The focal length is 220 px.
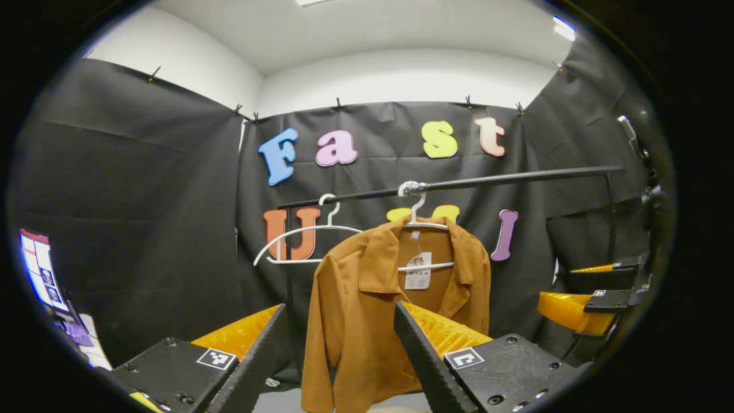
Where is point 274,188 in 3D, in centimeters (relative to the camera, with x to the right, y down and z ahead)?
(-48.3, -11.1, 106.4)

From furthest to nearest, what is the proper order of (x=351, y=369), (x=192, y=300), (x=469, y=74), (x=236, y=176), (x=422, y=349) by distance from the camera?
(x=469, y=74) → (x=236, y=176) → (x=192, y=300) → (x=351, y=369) → (x=422, y=349)

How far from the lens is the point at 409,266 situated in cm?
40.2

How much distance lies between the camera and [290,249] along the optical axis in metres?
0.931

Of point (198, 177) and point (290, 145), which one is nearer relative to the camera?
point (198, 177)

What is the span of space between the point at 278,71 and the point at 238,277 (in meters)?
2.335

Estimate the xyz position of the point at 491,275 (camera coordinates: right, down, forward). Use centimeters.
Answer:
(60.0, 36.2, 86.4)

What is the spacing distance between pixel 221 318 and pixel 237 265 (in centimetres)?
35.8

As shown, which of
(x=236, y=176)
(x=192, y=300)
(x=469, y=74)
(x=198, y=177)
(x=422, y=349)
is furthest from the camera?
(x=469, y=74)

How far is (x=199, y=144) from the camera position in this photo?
2.618 feet

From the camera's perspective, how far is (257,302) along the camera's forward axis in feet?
3.149

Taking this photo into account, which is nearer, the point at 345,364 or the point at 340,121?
the point at 345,364

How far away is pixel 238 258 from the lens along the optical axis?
1.000m

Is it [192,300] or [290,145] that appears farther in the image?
[290,145]

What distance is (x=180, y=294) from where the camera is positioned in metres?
0.598

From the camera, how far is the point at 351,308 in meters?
0.331

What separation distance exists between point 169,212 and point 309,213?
665 millimetres

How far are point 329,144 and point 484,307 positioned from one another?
102.7 cm

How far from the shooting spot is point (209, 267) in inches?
30.88

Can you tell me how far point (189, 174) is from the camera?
0.749 meters

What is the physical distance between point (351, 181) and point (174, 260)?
92.8 centimetres

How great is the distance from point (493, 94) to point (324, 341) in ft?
6.646

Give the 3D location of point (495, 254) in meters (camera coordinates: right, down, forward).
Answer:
(0.607, 0.246, 0.868)
